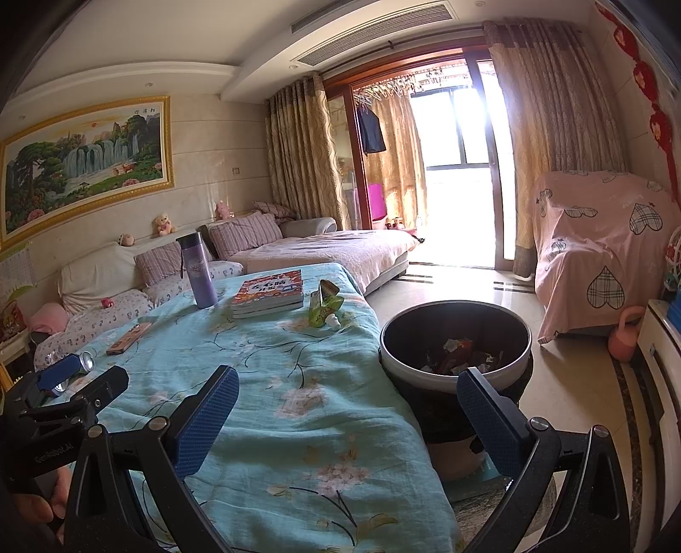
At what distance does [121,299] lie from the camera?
4.579 feet

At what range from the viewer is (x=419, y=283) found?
1.938 metres

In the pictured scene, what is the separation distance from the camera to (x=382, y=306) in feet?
5.352

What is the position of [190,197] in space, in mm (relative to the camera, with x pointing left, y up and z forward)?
(1562, 950, 2185)

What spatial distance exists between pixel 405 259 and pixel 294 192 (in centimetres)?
152.9

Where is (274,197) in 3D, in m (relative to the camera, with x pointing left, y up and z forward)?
(0.865, 1.156, 2.979)

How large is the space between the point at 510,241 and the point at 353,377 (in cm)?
213.1

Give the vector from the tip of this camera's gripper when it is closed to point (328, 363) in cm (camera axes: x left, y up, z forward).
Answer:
(2.2, -5.4, 19.1)

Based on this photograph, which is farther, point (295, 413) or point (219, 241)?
point (219, 241)

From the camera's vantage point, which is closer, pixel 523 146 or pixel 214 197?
pixel 523 146

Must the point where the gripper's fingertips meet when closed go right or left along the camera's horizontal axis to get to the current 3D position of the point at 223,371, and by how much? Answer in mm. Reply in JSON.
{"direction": "left", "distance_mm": 53}

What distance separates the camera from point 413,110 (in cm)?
287.9

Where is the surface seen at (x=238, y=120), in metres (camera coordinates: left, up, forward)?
(1.254, 2.004, 2.392)

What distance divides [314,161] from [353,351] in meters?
2.577

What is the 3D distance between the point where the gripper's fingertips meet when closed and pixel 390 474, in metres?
0.110

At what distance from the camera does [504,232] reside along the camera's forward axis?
6.071 feet

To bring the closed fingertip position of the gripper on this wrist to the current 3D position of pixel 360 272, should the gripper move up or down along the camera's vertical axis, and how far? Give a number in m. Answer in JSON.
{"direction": "up", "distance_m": 0.151}

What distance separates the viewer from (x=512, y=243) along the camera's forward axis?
184.0 cm

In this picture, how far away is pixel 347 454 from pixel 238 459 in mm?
101

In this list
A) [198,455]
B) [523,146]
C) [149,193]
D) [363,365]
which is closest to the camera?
[198,455]

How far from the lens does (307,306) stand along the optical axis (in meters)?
0.524

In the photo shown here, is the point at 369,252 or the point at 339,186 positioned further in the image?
the point at 339,186

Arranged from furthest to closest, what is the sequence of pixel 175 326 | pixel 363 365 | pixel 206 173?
pixel 206 173, pixel 175 326, pixel 363 365

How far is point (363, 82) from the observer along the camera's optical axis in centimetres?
201.6

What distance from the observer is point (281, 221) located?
2.735m

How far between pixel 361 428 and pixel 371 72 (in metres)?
2.766

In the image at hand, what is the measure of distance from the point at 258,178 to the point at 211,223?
897 millimetres
